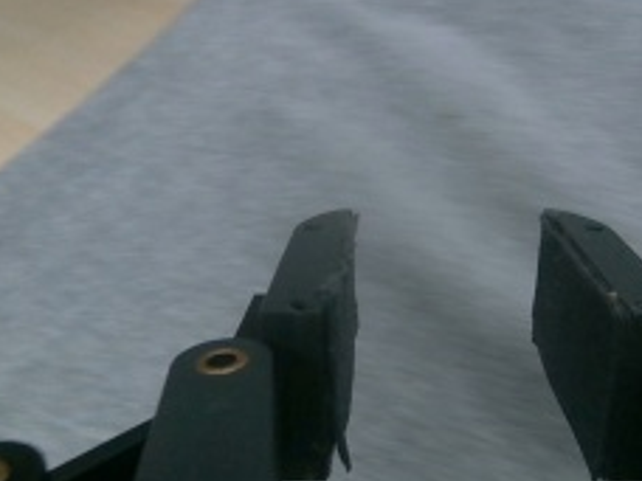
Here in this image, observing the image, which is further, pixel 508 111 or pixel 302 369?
pixel 508 111

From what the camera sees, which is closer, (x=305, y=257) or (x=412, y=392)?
(x=305, y=257)

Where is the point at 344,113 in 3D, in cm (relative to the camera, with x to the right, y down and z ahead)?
(0.9, -4.4, 21.0)

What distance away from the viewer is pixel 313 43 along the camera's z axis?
0.23m

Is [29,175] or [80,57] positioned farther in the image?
[80,57]

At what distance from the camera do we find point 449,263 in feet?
0.57

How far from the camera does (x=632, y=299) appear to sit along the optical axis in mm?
72

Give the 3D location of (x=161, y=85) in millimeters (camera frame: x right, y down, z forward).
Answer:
(-57, -56, 228)

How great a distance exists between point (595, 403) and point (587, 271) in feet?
0.06

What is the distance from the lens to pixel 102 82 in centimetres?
23.4

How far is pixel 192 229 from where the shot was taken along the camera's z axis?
0.19m

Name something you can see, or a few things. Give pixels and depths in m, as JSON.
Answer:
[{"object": "grey cloth", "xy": [471, 60], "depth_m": 0.218}]

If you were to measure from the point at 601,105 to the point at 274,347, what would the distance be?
17.1 cm

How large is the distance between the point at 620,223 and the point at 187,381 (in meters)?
0.15

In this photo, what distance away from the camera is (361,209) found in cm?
18.8

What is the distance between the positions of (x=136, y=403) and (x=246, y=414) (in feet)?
0.37

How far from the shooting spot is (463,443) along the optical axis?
0.484 feet

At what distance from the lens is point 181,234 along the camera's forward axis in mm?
191
